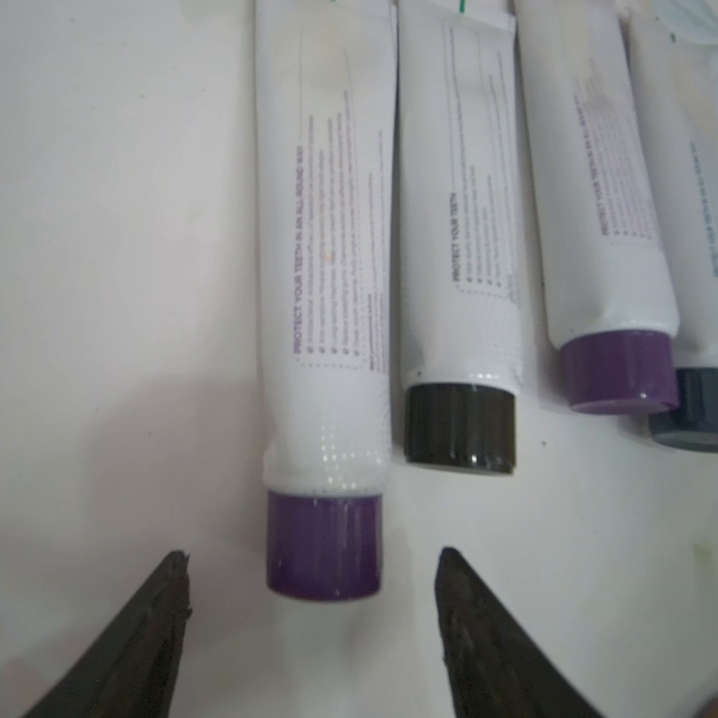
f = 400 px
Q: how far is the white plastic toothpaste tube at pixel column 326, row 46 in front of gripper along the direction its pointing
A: 0.079m.
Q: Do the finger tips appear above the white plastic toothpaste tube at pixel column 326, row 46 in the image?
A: No.
